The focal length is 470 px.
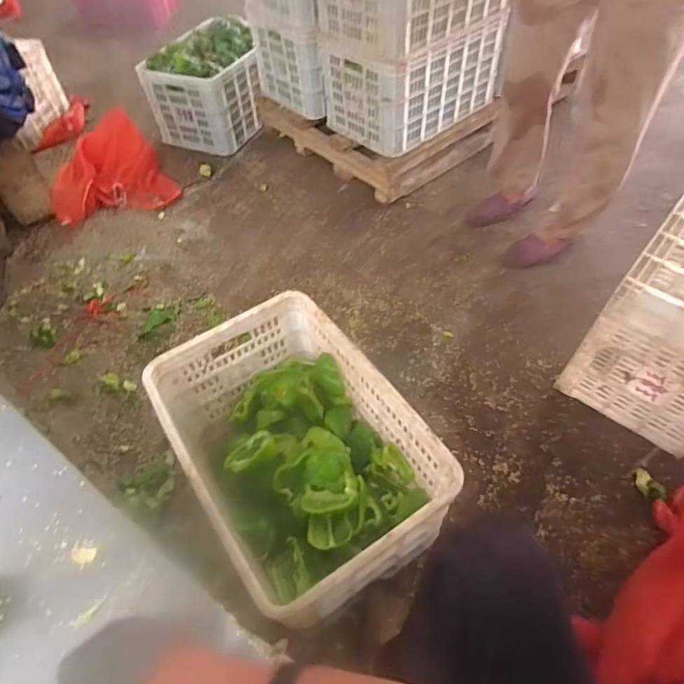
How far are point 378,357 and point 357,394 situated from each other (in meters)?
0.25

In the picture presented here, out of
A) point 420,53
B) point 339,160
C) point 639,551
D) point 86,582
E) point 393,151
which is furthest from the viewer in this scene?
point 339,160

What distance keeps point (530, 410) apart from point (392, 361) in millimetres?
332

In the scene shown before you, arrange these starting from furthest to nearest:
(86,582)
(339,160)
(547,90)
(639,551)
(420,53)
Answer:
1. (339,160)
2. (420,53)
3. (547,90)
4. (639,551)
5. (86,582)

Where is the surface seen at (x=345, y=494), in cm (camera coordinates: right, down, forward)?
(0.6, 26.8, 82.5)

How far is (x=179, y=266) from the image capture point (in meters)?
1.41

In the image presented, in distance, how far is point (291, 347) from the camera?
106.3 cm

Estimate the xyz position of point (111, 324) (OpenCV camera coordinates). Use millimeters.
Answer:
(-636, -47, 1292)

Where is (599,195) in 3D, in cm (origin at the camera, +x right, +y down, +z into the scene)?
(64.6, -36.8, 117.7)

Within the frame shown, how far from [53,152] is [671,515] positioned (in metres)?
2.24

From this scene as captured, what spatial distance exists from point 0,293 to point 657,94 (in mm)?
1727

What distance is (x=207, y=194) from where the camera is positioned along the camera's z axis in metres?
1.61

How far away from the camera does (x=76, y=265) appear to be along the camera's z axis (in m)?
1.43

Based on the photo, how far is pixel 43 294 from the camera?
1362mm

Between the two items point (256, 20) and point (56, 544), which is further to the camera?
point (256, 20)

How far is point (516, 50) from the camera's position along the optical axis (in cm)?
109.8

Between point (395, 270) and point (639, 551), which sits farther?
point (395, 270)

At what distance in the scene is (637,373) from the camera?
2.978ft

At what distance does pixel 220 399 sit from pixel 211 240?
63.4 centimetres

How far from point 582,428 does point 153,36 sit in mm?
2370

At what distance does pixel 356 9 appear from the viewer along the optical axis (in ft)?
4.02

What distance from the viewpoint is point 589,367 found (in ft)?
3.17

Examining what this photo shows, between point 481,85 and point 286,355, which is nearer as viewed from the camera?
point 286,355
